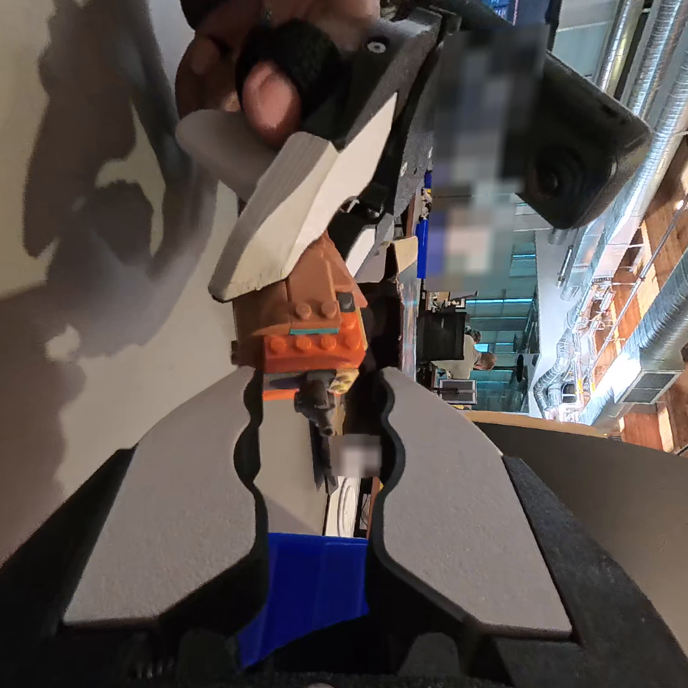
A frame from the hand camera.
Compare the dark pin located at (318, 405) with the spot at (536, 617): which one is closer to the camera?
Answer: The spot at (536, 617).
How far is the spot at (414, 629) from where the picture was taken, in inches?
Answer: That's 2.6in.
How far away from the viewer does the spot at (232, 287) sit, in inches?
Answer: 5.3in, roughly.
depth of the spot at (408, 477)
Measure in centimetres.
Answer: The camera is 8.6cm from the spot at (408, 477).
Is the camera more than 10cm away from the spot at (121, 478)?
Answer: no
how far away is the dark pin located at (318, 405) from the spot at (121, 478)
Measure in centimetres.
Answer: roughly 7.3cm
